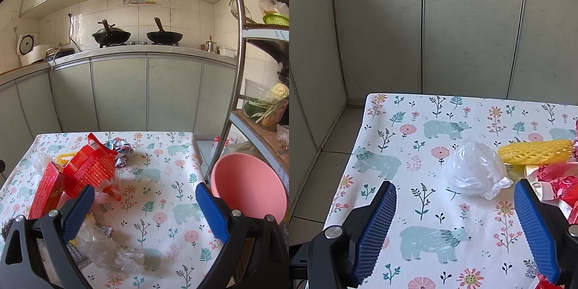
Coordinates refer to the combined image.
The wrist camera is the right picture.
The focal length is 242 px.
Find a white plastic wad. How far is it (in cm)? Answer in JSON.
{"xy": [476, 169], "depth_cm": 22.2}
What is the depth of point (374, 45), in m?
0.949
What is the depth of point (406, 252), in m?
0.194
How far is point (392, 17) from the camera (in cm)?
87.7
